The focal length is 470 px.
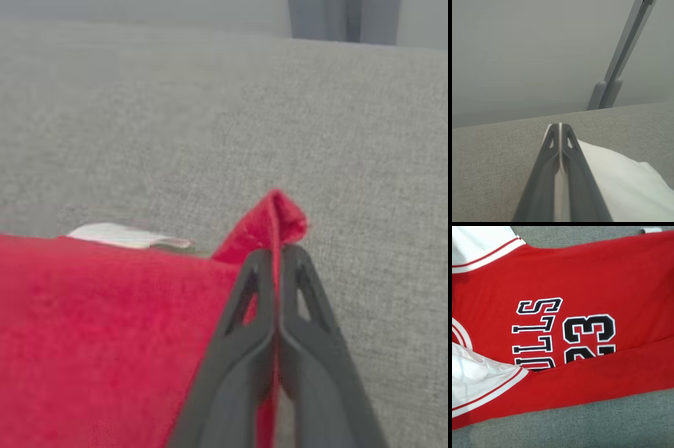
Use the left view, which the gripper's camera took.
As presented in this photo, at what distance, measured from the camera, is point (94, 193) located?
18.6cm

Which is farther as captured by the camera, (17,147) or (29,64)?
(29,64)

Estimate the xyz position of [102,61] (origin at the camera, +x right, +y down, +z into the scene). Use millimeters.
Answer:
(-60, -81, 239)

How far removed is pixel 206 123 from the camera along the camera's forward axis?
0.19 meters

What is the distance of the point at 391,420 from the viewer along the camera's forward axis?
0.393ft

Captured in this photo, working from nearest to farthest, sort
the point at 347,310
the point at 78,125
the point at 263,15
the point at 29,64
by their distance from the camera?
the point at 347,310
the point at 78,125
the point at 29,64
the point at 263,15

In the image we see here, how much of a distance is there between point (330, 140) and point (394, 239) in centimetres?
4.8

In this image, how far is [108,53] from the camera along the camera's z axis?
0.796 feet

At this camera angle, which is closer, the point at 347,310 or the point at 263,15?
the point at 347,310

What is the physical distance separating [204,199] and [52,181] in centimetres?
6.6

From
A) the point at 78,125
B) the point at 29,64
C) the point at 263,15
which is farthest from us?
the point at 263,15

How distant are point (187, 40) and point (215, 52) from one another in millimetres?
20

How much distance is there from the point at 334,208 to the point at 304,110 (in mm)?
50

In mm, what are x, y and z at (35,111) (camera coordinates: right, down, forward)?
(-87, -52, 226)

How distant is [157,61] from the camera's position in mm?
228

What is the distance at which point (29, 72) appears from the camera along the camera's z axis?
0.818 ft

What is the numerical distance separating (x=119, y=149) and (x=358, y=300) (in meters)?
0.11

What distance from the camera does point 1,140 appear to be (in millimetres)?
220

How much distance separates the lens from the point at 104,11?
593 mm

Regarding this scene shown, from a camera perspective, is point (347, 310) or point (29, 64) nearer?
point (347, 310)

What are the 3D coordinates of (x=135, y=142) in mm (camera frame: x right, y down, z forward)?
(-36, -33, 197)

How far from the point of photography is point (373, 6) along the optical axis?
1.545 feet

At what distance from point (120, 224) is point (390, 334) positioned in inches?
3.86
